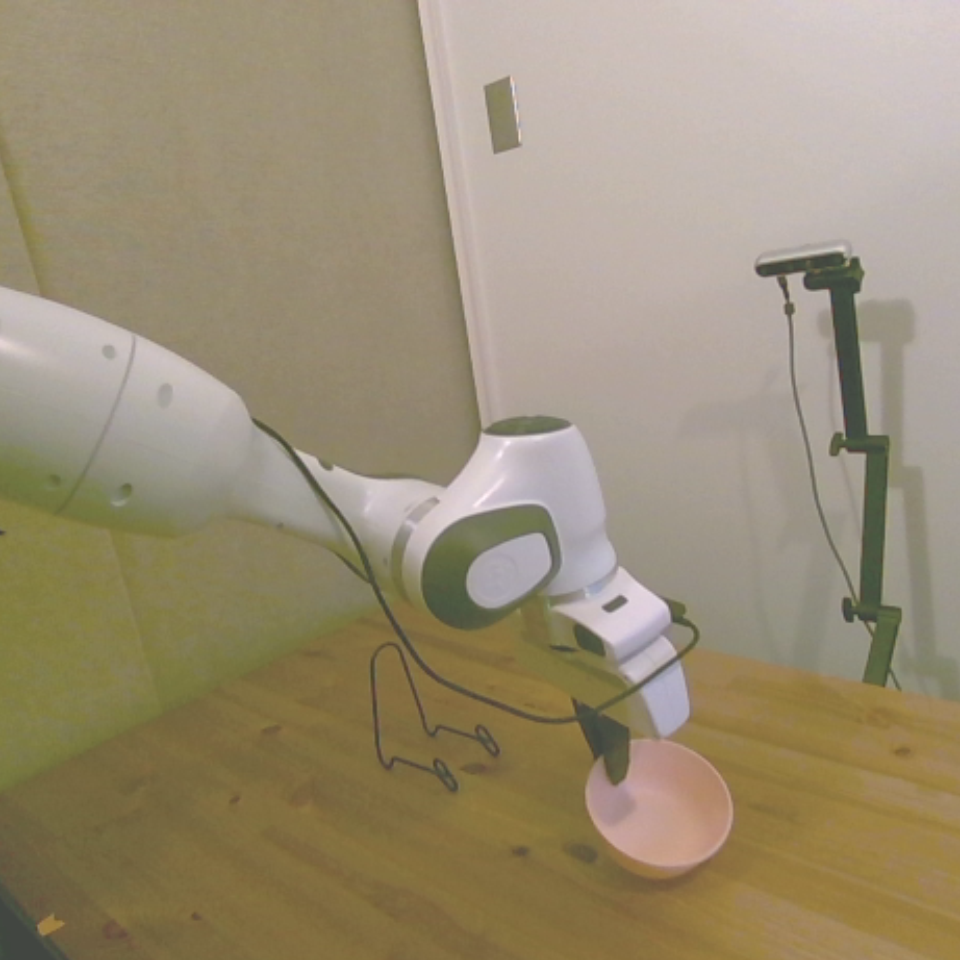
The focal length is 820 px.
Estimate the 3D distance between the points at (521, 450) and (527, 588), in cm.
9.8
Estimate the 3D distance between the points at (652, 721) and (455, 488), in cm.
23.2
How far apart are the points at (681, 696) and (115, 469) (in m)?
0.424
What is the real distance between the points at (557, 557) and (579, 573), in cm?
3.9
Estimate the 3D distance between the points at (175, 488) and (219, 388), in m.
0.064
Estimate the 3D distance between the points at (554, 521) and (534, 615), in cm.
8.9
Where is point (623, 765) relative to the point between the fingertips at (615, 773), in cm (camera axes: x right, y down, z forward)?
0.7, -1.0, -0.8
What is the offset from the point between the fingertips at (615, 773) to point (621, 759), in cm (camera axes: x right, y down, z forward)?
0.4, -1.8, -1.4
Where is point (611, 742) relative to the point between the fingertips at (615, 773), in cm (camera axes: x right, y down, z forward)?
-0.7, -3.8, -3.3
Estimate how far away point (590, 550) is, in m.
0.629
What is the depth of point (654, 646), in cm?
62.3
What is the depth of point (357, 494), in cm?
63.3
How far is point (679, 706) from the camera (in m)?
0.630
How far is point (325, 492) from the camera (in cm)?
61.3
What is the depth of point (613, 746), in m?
0.717
